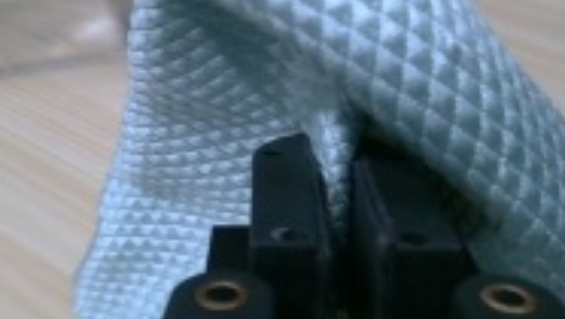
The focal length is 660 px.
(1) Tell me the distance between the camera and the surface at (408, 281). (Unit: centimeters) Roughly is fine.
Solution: ~7 centimeters.
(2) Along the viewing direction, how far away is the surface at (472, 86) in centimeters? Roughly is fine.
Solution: ~8 centimeters.
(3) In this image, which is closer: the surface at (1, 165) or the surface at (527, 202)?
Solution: The surface at (527, 202).
